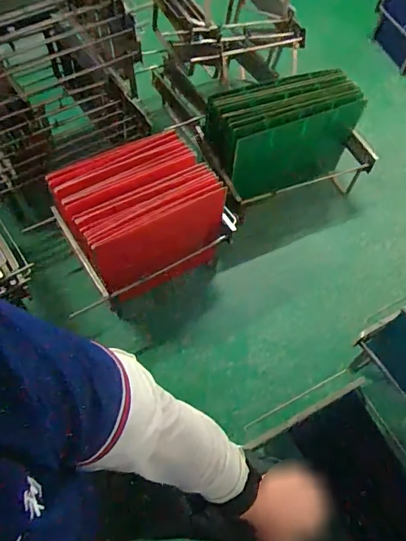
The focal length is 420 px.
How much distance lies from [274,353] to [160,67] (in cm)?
143.4

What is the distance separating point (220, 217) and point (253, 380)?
1.977ft

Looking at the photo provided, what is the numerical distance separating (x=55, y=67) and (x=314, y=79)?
100.9cm

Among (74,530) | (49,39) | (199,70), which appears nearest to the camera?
(74,530)

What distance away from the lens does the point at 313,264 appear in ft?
6.751

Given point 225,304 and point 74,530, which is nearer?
point 74,530

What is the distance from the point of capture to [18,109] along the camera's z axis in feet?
4.700

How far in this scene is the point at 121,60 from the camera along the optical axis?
150.7 centimetres

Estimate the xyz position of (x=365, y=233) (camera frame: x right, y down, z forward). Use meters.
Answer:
(1.018, -0.230, 2.639)

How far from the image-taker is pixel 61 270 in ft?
5.358

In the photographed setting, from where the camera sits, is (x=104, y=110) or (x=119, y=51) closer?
(x=119, y=51)

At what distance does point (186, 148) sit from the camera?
144.4 cm

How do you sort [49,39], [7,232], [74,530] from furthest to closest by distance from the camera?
1. [7,232]
2. [49,39]
3. [74,530]

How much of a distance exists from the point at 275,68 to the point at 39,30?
1312mm

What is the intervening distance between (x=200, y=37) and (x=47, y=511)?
1742mm

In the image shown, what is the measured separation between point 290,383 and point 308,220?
0.696m

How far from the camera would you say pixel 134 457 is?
15.03 inches

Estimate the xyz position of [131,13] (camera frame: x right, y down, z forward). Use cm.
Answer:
(-23.3, -84.2, 138.2)

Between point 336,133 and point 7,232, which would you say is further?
point 336,133

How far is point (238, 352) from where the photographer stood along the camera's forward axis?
1.587 metres

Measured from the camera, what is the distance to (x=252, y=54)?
2177 millimetres

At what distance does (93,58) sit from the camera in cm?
144.5

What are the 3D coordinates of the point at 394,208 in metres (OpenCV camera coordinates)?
(1.223, -0.395, 2.699)
